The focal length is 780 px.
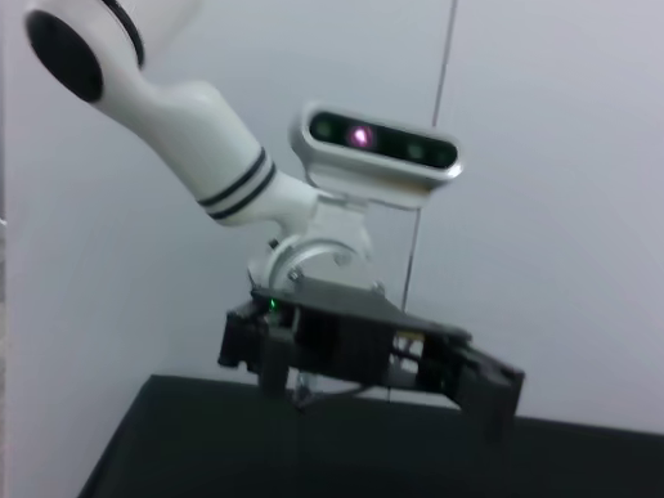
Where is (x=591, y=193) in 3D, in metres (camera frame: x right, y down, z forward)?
(0.237, -0.050, 0.725)

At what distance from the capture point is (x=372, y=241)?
0.732m

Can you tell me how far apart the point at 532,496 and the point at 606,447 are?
14.9 cm

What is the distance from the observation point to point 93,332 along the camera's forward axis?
74.3cm

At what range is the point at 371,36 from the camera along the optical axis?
0.685m

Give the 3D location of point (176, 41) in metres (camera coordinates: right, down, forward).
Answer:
(-0.135, -0.180, 0.681)

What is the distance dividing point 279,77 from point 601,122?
11.39 inches

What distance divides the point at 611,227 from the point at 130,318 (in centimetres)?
45.9

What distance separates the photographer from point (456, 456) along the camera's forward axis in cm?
68.0

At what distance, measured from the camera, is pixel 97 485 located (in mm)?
564

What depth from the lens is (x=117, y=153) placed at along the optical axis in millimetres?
704

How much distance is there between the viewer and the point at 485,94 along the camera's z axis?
70.1 centimetres

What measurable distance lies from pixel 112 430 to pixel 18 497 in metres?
0.117

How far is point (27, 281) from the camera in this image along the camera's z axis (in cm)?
72.8

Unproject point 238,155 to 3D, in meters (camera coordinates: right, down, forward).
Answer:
(-0.055, -0.055, 0.457)

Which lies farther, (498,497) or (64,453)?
(64,453)

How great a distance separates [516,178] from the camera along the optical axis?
72.0 centimetres

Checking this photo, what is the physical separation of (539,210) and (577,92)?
10.9 centimetres

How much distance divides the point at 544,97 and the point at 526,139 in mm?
39
